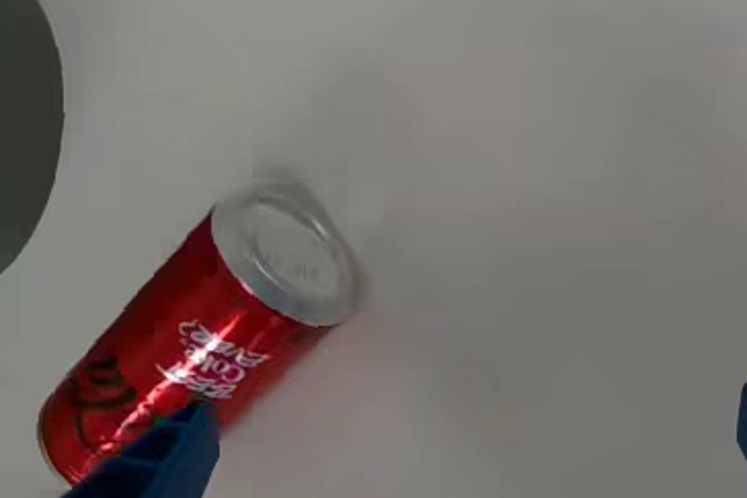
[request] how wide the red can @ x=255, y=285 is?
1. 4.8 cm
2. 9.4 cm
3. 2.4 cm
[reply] 1. 4.8 cm
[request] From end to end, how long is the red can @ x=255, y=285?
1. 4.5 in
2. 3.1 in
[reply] 1. 4.5 in
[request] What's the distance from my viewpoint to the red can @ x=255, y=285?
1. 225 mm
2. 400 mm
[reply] 1. 225 mm
